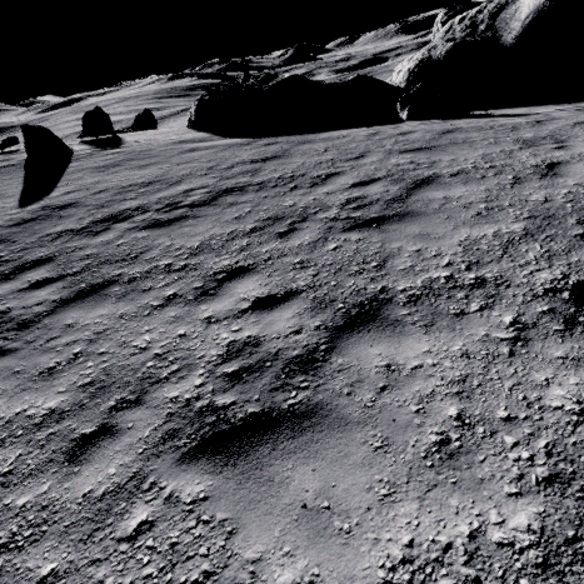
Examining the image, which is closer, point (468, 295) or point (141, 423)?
point (141, 423)

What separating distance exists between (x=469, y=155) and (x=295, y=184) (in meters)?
3.65

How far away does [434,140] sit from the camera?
979 centimetres

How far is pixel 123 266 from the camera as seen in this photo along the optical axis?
6.59m

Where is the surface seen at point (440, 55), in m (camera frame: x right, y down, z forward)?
(7.13, -11.13, 19.50)

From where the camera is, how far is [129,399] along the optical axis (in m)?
3.81

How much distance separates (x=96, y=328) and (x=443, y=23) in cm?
4073

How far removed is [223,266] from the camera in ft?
19.3

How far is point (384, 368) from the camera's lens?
3467 mm

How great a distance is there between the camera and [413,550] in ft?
7.05

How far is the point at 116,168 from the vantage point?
13206mm

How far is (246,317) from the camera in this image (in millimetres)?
4627

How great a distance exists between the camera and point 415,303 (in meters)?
4.21

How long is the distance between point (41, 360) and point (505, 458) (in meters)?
4.80

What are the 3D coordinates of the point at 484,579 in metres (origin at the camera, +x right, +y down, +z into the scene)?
(1.02, 1.53, 1.95)

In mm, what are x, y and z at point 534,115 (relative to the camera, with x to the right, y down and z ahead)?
(6905, -4957, 11351)

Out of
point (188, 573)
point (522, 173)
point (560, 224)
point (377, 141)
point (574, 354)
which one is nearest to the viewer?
point (188, 573)

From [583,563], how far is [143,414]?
333 centimetres

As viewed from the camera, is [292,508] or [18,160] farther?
[18,160]

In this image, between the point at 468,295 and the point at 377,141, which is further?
the point at 377,141

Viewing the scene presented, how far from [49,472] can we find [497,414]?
354 centimetres

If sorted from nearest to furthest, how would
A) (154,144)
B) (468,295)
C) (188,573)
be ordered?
(188,573), (468,295), (154,144)

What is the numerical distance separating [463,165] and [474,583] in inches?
292
